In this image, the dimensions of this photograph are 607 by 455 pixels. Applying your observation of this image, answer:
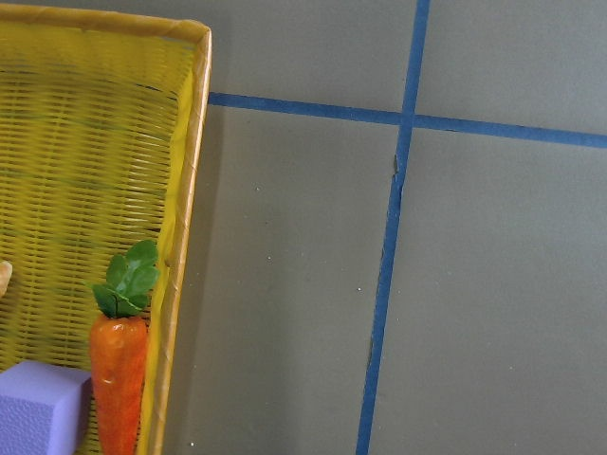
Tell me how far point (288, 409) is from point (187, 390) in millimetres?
87

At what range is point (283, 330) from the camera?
0.362 m

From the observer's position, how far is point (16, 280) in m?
0.363

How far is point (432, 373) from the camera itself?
356mm

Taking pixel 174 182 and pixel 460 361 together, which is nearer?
pixel 174 182

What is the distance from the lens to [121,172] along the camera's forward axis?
0.355 metres

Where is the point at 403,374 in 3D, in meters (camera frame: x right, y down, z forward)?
(0.081, 0.121, 0.357)

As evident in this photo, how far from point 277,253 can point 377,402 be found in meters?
0.147

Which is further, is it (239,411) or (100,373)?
(239,411)

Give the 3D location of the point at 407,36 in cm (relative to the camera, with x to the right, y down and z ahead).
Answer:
(8.1, -15.0, 34.6)

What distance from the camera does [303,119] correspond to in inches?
13.92

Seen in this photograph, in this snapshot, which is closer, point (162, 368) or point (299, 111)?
point (162, 368)

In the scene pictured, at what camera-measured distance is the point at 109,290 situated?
313 mm

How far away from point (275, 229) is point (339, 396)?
14.7 cm

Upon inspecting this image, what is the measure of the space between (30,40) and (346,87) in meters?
0.238

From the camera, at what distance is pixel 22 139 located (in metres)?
0.359

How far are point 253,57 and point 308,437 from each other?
1.034ft

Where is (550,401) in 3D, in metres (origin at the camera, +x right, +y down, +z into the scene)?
(0.197, 0.141, 0.351)

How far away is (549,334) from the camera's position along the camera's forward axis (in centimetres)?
34.9

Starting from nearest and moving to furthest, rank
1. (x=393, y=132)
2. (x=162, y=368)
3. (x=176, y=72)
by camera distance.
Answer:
(x=162, y=368) → (x=176, y=72) → (x=393, y=132)

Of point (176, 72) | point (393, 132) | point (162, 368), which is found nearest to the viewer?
point (162, 368)

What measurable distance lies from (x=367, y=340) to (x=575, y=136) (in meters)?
0.229

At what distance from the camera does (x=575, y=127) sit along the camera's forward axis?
0.341 meters
